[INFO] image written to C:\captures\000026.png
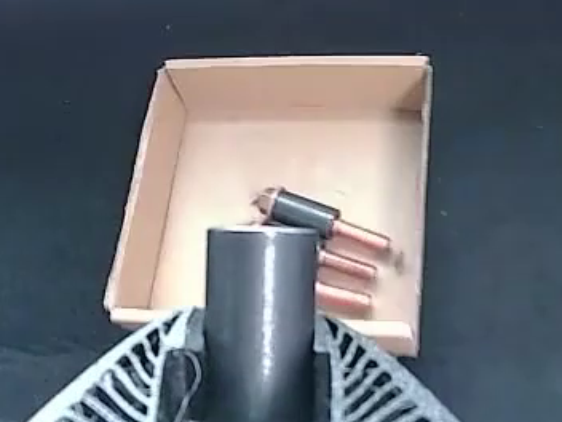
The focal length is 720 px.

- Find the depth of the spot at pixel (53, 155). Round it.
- Close to 0.49 m.
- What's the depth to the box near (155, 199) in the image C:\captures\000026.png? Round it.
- Somewhere near 0.43 m.
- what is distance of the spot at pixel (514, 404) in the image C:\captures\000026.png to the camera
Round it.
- About 0.36 m.
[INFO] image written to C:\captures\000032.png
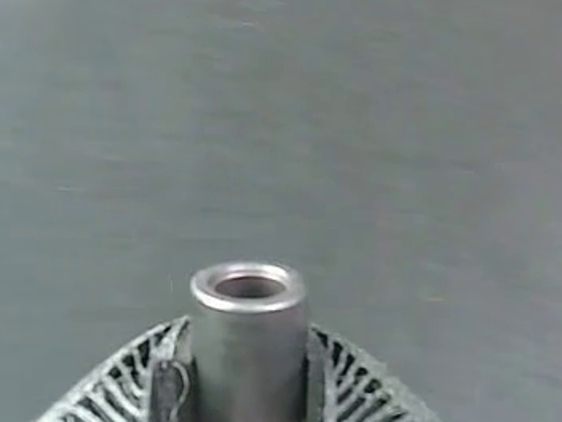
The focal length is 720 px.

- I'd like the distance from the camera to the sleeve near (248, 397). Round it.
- Roughly 0.12 m from the viewpoint.
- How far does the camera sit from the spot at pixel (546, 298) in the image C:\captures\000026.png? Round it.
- Estimated at 0.37 m.
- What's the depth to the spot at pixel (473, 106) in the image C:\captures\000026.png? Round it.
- About 0.43 m.
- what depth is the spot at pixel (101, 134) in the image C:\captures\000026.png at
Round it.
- The spot at pixel (101, 134) in the image C:\captures\000026.png sits about 0.49 m away.
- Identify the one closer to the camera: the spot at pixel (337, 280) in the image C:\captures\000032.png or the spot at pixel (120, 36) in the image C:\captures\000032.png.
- It's the spot at pixel (337, 280) in the image C:\captures\000032.png.
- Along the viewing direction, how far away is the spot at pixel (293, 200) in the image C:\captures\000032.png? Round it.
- Its depth is about 0.26 m.
